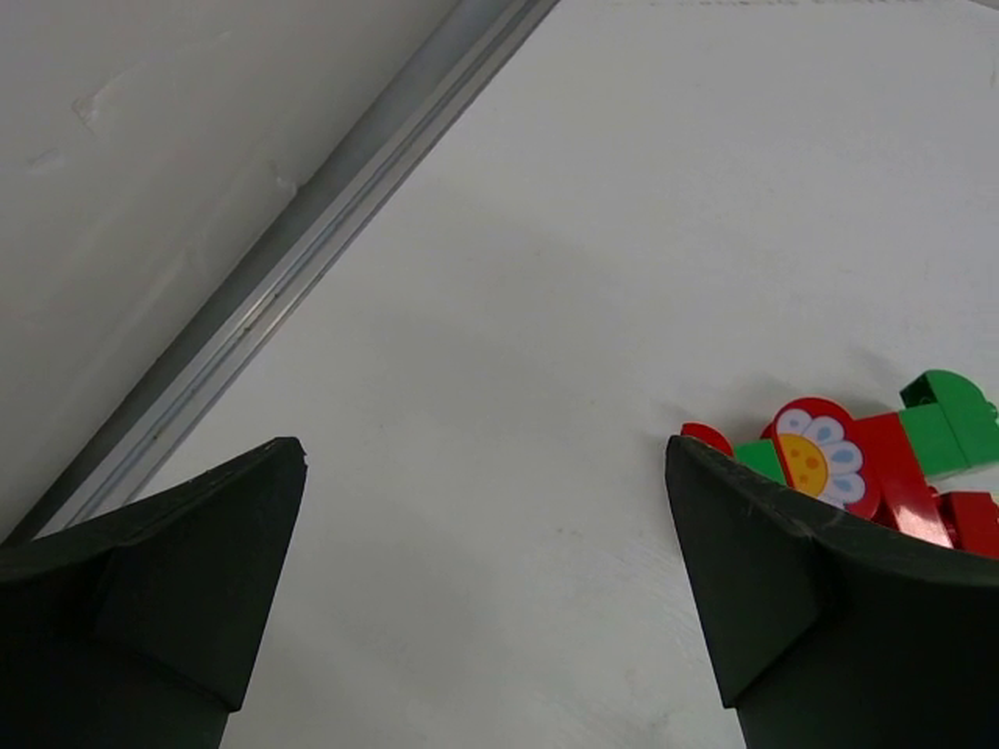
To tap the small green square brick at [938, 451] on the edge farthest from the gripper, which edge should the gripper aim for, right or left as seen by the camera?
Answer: right
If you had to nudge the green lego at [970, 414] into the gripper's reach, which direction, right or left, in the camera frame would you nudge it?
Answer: left
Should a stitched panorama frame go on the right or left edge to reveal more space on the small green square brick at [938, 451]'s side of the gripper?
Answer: right
